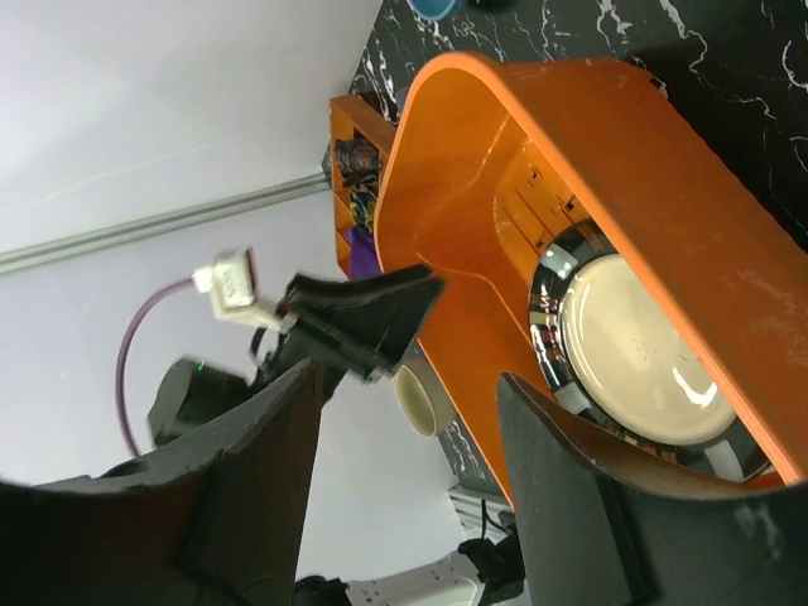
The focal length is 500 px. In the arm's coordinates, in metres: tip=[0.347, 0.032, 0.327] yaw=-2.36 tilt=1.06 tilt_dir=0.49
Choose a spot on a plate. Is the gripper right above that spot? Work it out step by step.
Plate: at (619, 366)
Spot straight below the gripper: right of the picture
Gap right in the picture ≈ -0.086 m
Gap up in the picture ≈ -0.186 m
Picture right, in the arm's axes = (cos(yaw), sin(yaw)) = (cos(-2.36), sin(-2.36)) = (-0.710, -0.704)
Picture up, in the arm's axes = (-sin(yaw), cos(yaw)) = (0.704, -0.710)
Move = gap right × picture right + gap up × picture up = -0.086 × (-0.710, -0.704) + (-0.186) × (0.704, -0.710) = (-0.070, 0.193) m
New position = tip + move = (0.347, 0.032) + (-0.070, 0.193) = (0.277, 0.225) m
Length of the move = √((-0.070)² + 0.193²) = 0.205 m
Lined up (within 0.02 m)? 0.205 ≥ 0.02, so no
